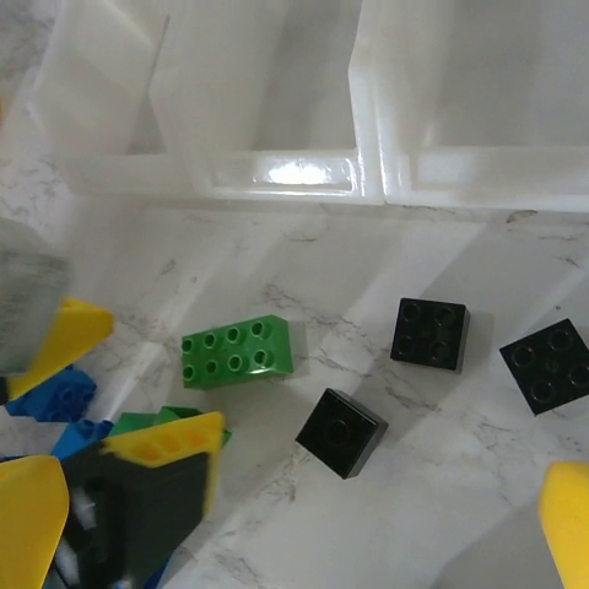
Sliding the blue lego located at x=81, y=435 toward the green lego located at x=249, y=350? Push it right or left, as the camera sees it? right
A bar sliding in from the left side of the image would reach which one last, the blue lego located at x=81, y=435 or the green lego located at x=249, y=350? the green lego
